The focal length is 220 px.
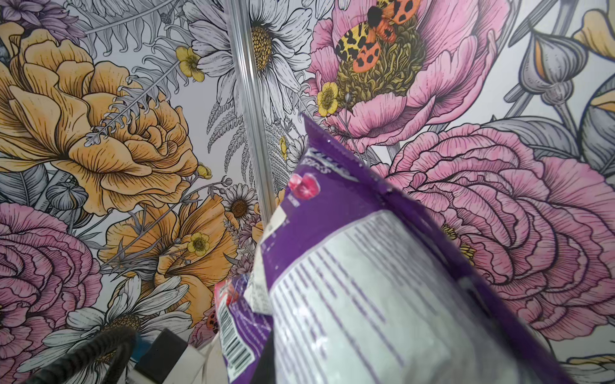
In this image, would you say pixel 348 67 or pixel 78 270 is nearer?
pixel 348 67

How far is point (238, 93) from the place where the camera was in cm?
58.6

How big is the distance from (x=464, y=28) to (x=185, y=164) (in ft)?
1.858

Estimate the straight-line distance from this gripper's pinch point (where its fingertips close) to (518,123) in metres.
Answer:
0.344

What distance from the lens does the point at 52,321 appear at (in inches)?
16.40

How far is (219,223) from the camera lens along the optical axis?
618 mm

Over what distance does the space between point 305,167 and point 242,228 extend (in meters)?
0.616

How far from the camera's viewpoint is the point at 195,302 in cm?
60.9

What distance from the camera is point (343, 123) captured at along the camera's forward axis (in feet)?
1.431

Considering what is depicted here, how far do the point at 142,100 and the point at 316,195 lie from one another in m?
0.540

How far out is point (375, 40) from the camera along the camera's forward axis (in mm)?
352

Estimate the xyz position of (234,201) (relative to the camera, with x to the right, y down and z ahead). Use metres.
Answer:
(-0.198, -0.005, 0.636)

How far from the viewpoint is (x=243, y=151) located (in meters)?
0.628

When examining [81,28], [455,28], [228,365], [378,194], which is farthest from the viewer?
[81,28]

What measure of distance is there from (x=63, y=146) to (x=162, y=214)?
0.200m

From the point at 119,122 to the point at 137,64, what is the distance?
115 millimetres

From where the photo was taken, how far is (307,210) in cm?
7.7

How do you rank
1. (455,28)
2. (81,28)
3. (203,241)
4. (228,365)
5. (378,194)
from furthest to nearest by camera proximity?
(203,241), (81,28), (455,28), (228,365), (378,194)

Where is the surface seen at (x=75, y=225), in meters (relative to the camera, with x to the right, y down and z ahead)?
(-0.437, 0.038, 0.416)

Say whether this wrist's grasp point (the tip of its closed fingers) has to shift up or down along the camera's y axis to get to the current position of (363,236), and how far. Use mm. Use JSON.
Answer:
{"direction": "up", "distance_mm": 41}

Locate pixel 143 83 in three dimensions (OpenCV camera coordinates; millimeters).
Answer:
(-327, -235, 445)

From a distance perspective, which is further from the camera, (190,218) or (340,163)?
(190,218)

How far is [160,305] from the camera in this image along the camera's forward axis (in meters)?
0.547

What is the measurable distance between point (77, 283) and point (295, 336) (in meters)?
0.594

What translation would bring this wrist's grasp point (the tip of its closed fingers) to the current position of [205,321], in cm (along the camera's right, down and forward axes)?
(-28.5, 27.6, 54.6)

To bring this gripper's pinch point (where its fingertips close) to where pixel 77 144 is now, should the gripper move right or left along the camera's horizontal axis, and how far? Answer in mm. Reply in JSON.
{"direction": "left", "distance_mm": 412}
